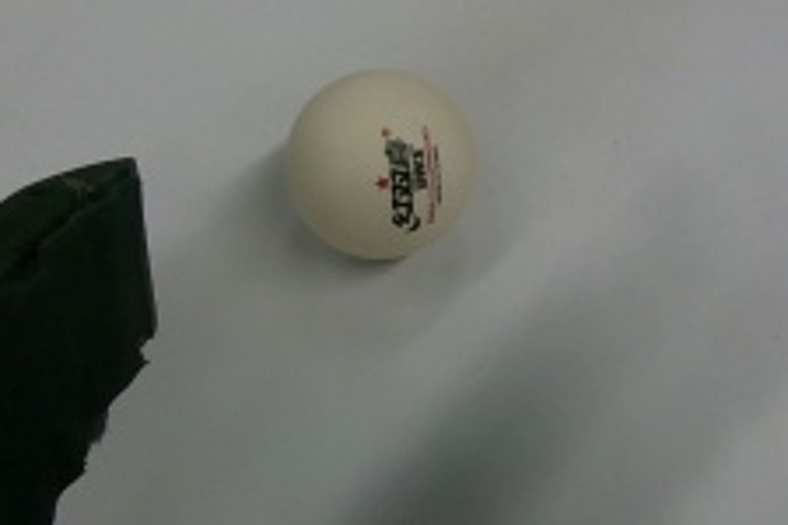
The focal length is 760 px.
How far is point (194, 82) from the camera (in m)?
0.20
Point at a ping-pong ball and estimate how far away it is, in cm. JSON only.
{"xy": [383, 162], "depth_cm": 14.6}
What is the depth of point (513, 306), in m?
0.17
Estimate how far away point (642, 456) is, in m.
0.16
